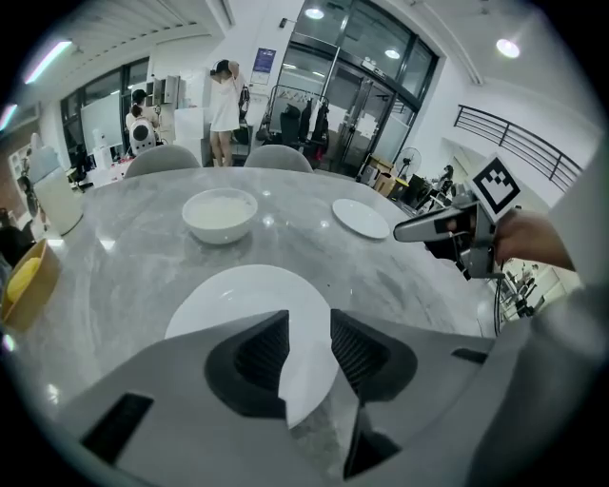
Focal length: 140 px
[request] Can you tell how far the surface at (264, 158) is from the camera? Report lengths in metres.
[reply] 0.493 m
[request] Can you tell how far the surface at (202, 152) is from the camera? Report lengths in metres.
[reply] 1.836 m
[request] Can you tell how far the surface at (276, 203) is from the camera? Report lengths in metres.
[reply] 0.304 m
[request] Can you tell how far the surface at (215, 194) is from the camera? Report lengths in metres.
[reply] 0.199 m
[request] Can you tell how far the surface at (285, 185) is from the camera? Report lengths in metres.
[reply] 0.383 m
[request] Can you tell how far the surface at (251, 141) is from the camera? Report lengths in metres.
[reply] 2.338 m
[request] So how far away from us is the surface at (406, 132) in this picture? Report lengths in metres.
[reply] 2.972 m
